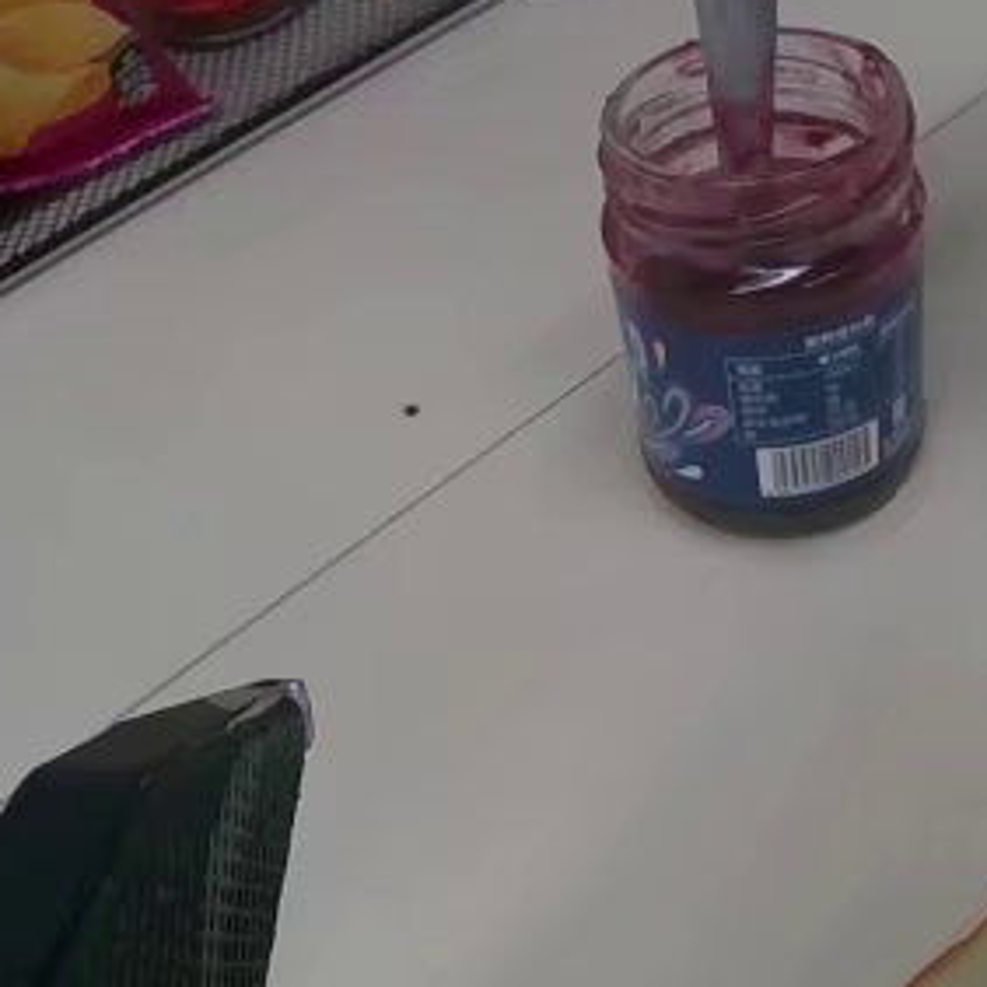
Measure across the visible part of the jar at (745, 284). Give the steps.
Real size ≈ 5.2 cm
Endpoints: (616, 290), (917, 277)
Size in pixels = √((917 − 616)² + (290 − 277)²) = 301 px
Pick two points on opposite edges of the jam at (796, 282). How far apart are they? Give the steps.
Real size ≈ 5.3 cm
Endpoints: (616, 290), (920, 277)
Size in pixels = √((920 − 616)² + (290 − 277)²) = 304 px
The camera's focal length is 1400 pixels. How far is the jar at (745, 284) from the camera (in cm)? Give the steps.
Depth = focal length × real size / size in pixels = 1400 × 5.2 / 301 = 24.2 cm
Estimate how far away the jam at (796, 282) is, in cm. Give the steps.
Depth = focal length × real size / size in pixels = 1400 × 5.3 / 304 = 24.4 cm
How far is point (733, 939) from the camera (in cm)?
21.8
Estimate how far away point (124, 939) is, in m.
0.069
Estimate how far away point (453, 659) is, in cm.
26.5
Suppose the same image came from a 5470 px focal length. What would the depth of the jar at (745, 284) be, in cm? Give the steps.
Depth = focal length × real size / size in pixels = 5470 × 5.2 / 301 = 94.5 cm
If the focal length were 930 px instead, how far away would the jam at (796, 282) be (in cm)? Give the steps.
Depth = focal length × real size / size in pixels = 930 × 5.3 / 304 = 16.2 cm
